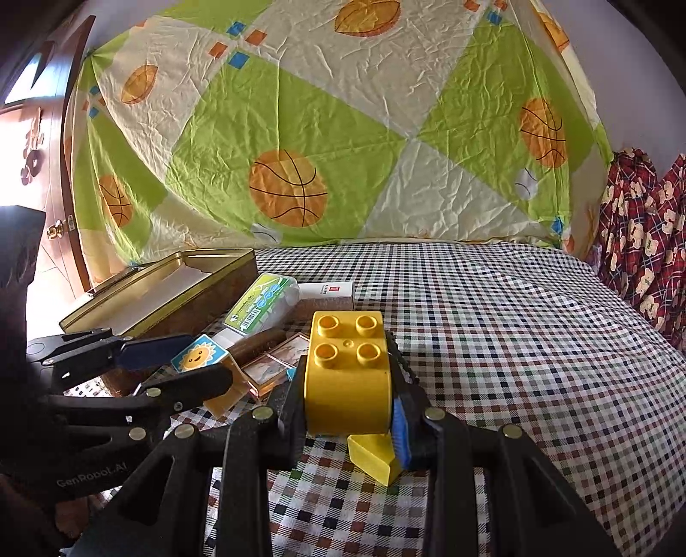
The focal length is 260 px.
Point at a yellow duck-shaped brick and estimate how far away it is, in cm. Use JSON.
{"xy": [347, 377], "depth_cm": 9.0}
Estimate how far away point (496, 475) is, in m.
0.053
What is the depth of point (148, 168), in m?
0.445
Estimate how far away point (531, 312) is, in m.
0.252
